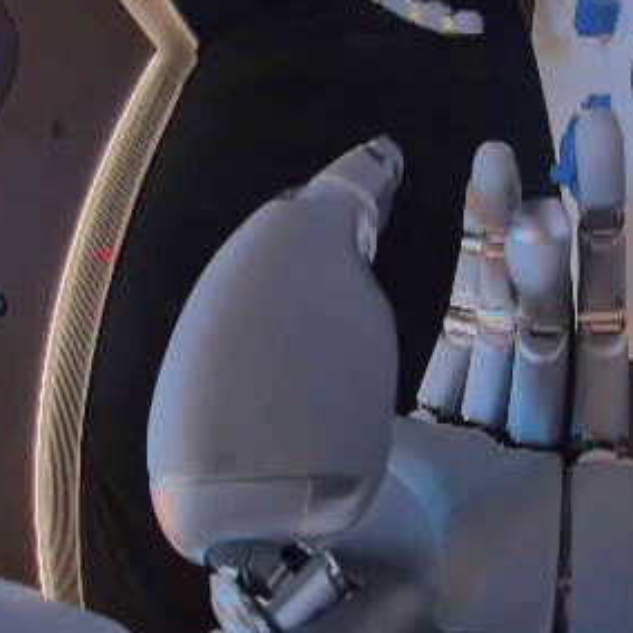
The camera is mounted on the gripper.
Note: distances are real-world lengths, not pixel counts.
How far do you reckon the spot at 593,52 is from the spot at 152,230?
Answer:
About 1.57 metres.
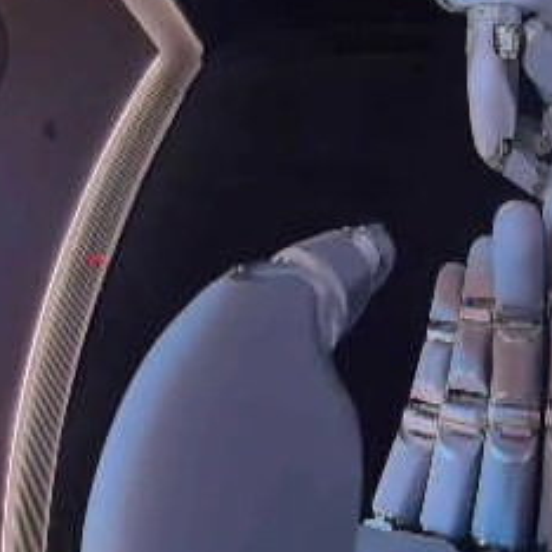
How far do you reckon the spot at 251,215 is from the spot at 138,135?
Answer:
About 0.96 metres.
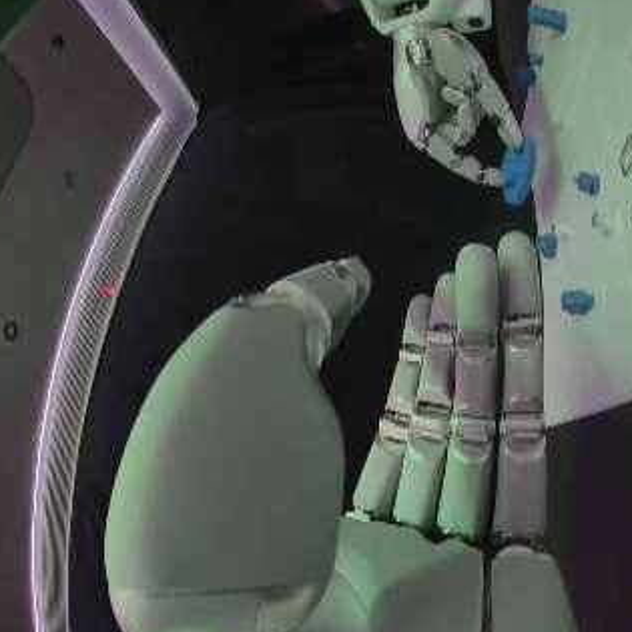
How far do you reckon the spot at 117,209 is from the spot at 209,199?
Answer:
About 0.61 metres.
